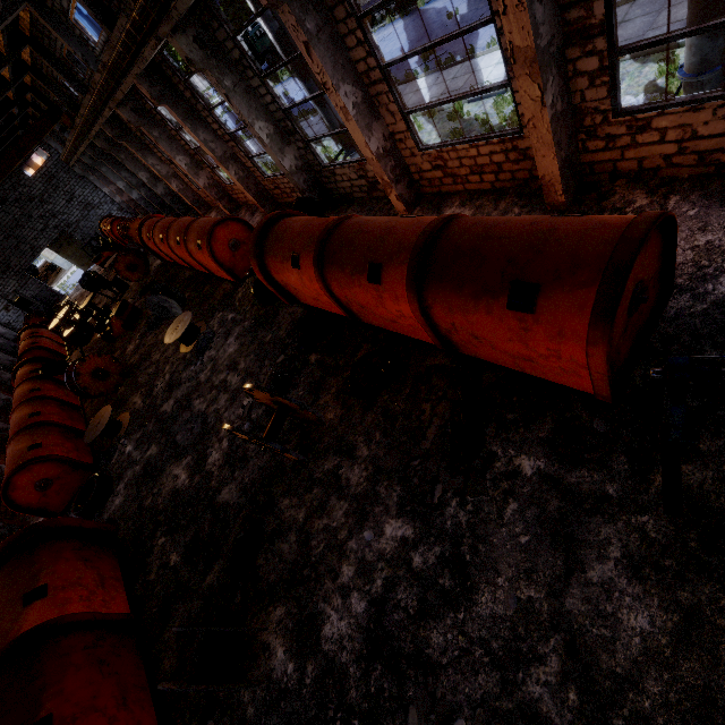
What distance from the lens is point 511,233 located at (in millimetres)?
5199

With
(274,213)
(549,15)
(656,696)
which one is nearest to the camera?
(656,696)

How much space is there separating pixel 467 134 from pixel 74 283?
46.7 metres

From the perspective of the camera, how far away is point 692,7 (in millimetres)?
5461

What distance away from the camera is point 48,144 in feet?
111

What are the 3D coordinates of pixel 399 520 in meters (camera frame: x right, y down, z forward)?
(0.64, 2.73, 6.26)

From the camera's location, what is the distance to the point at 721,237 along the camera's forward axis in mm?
5605

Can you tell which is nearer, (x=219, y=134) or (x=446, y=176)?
(x=446, y=176)

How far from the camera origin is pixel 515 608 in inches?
188

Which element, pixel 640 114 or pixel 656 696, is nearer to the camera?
pixel 656 696

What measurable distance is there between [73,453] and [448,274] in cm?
1517

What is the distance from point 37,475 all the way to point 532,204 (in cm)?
1724

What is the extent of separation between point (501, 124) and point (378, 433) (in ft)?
31.5

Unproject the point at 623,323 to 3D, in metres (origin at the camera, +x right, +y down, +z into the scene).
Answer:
(3.42, -0.51, 4.75)

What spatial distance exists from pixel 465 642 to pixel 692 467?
12.2ft

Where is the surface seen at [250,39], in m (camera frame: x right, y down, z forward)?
(-12.79, -37.08, 41.56)

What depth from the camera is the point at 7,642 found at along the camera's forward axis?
7.08m

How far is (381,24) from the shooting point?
82.4ft

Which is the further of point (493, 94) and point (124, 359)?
point (124, 359)

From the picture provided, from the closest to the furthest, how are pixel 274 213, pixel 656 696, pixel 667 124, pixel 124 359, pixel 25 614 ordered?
pixel 656 696, pixel 667 124, pixel 25 614, pixel 274 213, pixel 124 359

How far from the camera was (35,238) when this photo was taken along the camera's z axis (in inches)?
1383

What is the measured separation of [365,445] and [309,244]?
489cm

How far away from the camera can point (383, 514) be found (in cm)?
647
